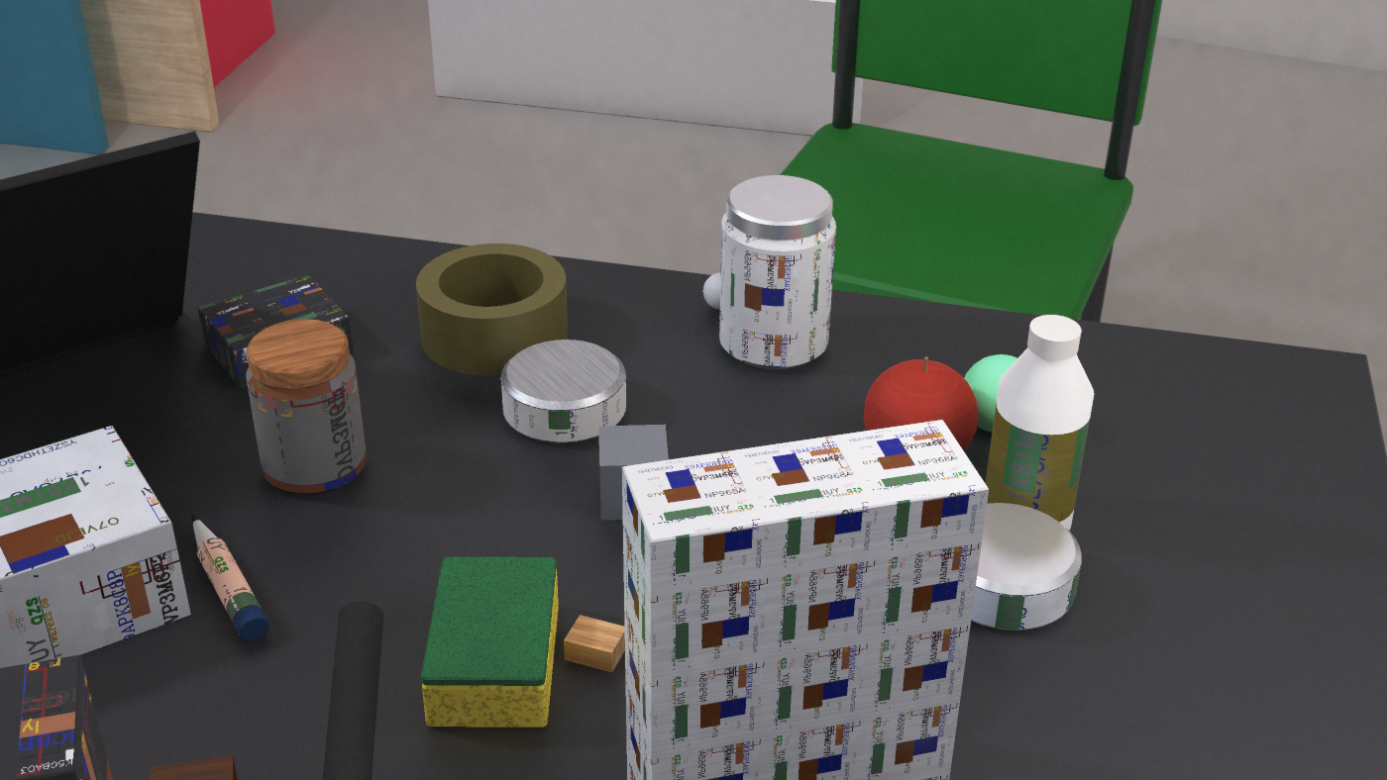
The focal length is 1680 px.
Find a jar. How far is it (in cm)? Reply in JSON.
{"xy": [305, 406], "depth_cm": 103.9}
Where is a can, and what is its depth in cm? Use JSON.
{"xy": [1024, 569], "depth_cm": 97.5}
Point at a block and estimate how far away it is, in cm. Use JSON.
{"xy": [594, 643], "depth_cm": 94.9}
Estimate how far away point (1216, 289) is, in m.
2.88
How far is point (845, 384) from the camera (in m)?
1.20
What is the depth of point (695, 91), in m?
3.37
